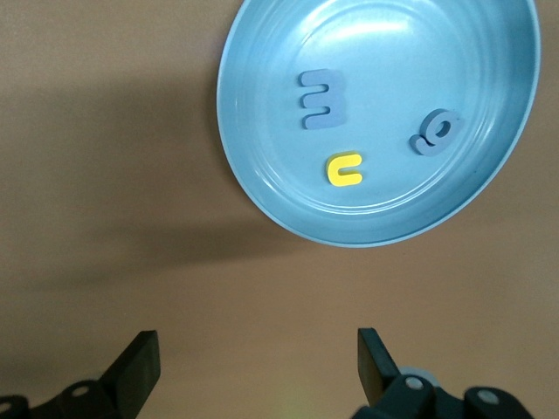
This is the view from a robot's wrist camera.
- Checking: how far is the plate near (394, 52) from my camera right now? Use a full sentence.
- The camera is separated from the plate near (394, 52) by 21.0 cm.
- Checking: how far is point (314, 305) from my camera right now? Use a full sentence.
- The camera is separated from point (314, 305) by 30.2 cm.
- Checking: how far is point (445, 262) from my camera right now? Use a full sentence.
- The camera is separated from point (445, 262) by 29.0 cm.
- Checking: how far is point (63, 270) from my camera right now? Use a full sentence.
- The camera is separated from point (63, 270) by 26.9 cm.
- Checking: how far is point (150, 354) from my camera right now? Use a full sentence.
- The camera is separated from point (150, 354) by 13.9 cm.
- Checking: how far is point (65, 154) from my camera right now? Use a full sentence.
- The camera is separated from point (65, 154) by 22.7 cm.
